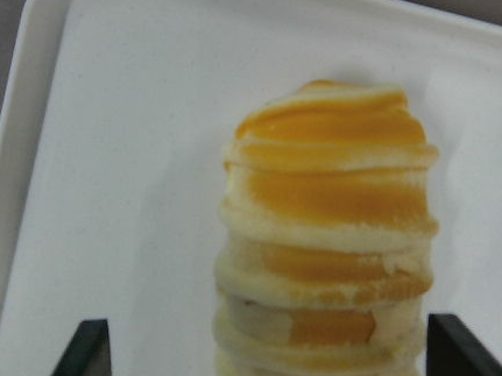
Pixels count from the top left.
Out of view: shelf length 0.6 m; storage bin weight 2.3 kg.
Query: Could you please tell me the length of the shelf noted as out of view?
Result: The shelf is noted as 0.6 m long.
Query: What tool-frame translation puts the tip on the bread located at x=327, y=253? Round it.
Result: right: 2 centimetres, up: 3 centimetres, back: 1 centimetre
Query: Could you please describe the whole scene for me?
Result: A bread-like item with a golden-brown top and paler ridges wrapped around it sits on a white tray with a raised rim. Two dark gripper fingers show at the bottom left and bottom right, and a strip of darker surface is visible beyond the tray's edge.
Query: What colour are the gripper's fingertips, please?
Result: Black or very dark grey
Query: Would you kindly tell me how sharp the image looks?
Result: The image looks rather soft and slightly blurry.
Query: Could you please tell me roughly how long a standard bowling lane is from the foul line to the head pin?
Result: It is about 18.3 metres, or 60 feet, from the foul line to the head pin.
